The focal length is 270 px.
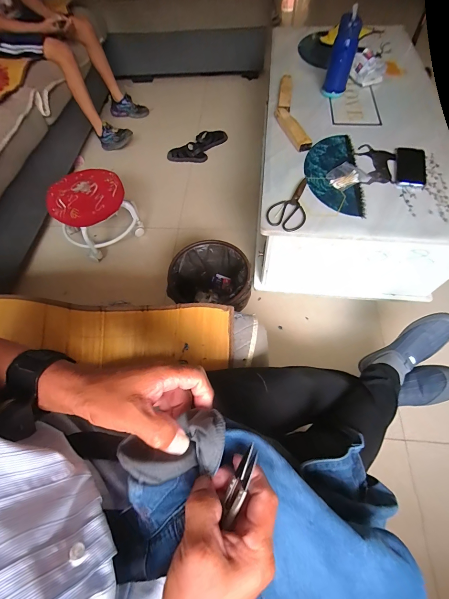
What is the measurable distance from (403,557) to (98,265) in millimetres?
1208

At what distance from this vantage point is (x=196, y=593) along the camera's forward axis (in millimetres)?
194

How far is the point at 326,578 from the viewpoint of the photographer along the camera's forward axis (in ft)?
0.981

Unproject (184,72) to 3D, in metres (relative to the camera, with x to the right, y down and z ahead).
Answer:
(-0.276, -1.548, 1.823)

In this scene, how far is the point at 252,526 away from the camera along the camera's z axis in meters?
0.221

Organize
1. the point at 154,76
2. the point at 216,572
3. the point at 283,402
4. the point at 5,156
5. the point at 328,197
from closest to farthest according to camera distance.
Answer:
the point at 216,572 → the point at 283,402 → the point at 328,197 → the point at 5,156 → the point at 154,76

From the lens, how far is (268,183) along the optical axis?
780 mm

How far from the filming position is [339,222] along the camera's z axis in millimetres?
692

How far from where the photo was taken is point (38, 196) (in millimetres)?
1261

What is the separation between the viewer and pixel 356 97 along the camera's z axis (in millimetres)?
985

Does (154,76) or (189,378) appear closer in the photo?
(189,378)

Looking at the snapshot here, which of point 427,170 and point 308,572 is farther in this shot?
point 427,170

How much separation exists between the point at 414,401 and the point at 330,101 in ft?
3.394

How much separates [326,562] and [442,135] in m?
1.097

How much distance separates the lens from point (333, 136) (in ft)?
2.872

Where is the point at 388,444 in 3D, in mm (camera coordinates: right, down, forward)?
(495, 438, 806)

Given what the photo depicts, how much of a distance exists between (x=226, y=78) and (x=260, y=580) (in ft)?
7.864

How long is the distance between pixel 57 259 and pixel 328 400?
3.778 feet

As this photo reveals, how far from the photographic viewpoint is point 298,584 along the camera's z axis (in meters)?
0.305

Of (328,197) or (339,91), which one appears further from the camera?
(339,91)

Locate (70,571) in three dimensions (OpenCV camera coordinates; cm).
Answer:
(-11.8, 20.9, 20.5)

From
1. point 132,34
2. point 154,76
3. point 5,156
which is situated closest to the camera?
point 5,156

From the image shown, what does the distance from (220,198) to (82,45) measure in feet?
3.384
